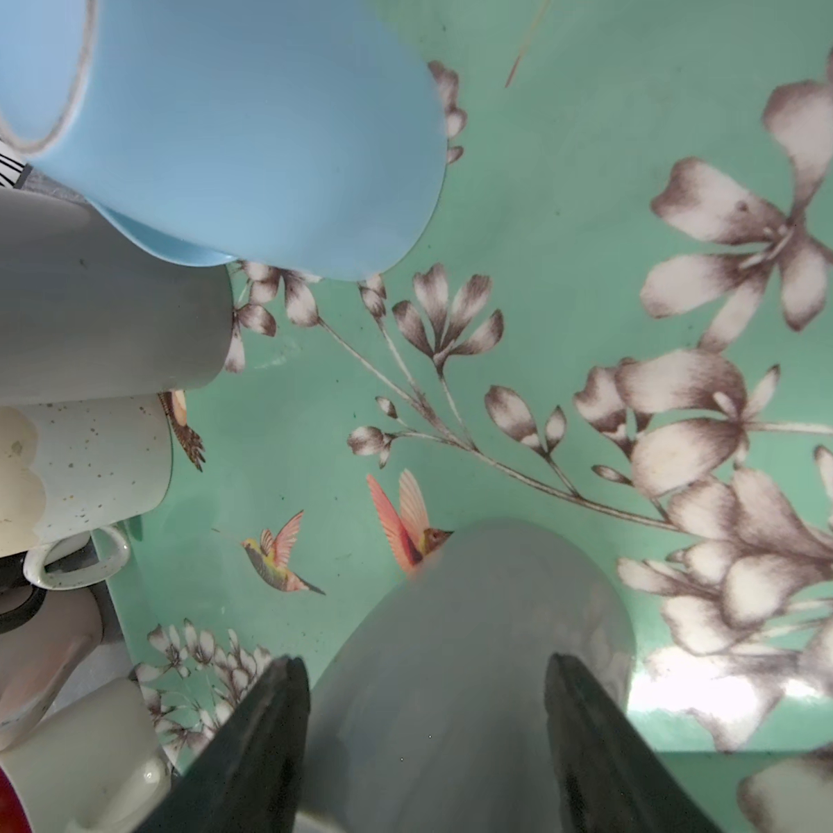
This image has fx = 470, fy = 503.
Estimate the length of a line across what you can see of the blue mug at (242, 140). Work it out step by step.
Physical span ≈ 11.6 cm
Edge pixels: (5, 140), (446, 140)
Span in the image = 446 − 5 = 441 px
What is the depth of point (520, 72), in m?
0.146
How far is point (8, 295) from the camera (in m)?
0.156
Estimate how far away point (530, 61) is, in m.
0.145
